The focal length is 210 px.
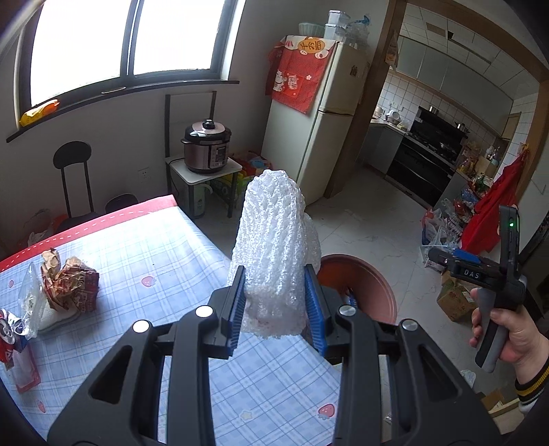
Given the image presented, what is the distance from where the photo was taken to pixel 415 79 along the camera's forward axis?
204.5cm

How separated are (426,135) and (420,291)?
2454 millimetres

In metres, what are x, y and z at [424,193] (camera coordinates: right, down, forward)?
(2.170, -0.390, 2.501)

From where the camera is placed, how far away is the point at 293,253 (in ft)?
0.424

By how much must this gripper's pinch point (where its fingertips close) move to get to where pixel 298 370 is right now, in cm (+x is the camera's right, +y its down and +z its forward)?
(3.4, 18.2, 11.8)

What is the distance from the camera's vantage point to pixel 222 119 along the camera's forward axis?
4.567 ft

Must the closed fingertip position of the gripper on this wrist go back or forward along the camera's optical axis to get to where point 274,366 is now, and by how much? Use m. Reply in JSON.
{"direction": "forward", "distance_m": 0.127}

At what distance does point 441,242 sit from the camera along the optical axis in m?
1.560

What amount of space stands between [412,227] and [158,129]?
2589mm

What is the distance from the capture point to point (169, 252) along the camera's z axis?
0.387 m

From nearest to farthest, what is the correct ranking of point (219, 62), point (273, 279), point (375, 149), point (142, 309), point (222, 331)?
point (222, 331), point (273, 279), point (142, 309), point (219, 62), point (375, 149)

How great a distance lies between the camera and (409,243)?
5.956ft

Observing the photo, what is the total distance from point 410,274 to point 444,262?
1649 mm

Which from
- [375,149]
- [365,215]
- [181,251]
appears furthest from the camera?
[375,149]

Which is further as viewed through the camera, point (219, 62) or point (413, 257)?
point (413, 257)

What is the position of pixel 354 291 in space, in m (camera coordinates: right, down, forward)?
(0.228, 0.204, 0.551)

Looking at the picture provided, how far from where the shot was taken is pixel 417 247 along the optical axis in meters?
1.793

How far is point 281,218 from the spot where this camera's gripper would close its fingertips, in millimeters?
40

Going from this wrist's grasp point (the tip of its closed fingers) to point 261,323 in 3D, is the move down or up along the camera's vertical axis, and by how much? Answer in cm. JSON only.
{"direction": "down", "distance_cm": 2.4}

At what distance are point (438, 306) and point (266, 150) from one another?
6.514 feet

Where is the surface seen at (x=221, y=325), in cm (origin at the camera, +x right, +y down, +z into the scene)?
(-2.0, 3.9, 7.0)

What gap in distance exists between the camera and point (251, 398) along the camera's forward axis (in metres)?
0.223

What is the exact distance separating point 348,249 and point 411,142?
204.0 cm

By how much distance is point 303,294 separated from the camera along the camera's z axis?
0.111 metres

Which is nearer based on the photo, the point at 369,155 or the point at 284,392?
the point at 284,392

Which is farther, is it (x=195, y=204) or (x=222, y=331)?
(x=195, y=204)

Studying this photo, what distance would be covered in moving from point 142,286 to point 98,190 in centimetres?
112.4
